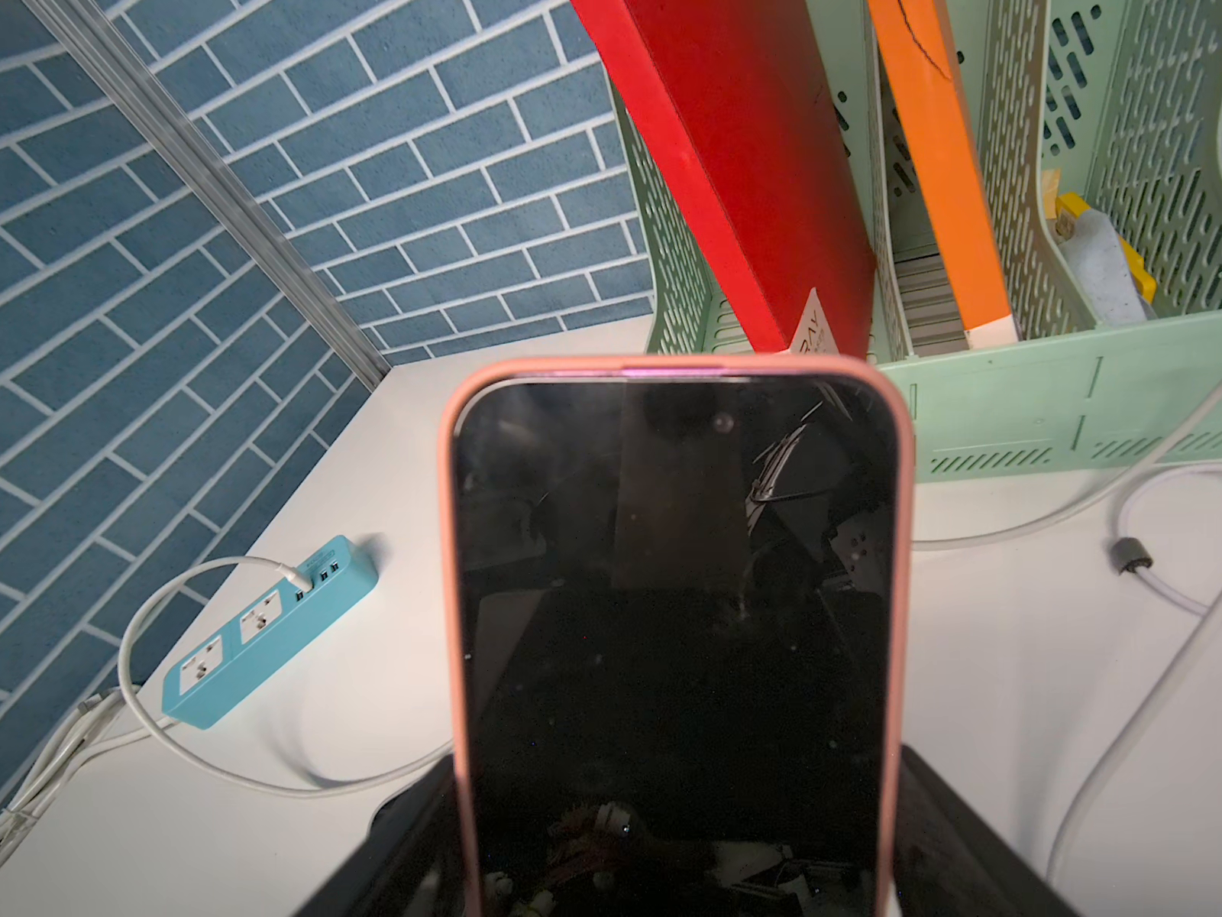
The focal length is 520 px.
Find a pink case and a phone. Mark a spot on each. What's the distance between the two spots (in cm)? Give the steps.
Pink case: at (774, 364), depth ≈ 7.4 cm
Phone: at (678, 501), depth ≈ 7.6 cm
Gap across the image ≈ 2.3 cm
Depth gap = 7.6 − 7.4 = 0.2 cm
Distance = √(gap across the image² + depth gap²) = √(2.3² + 0.2²) = 2.3 cm
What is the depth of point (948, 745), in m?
0.233
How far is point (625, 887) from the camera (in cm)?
8.1
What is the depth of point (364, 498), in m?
0.528
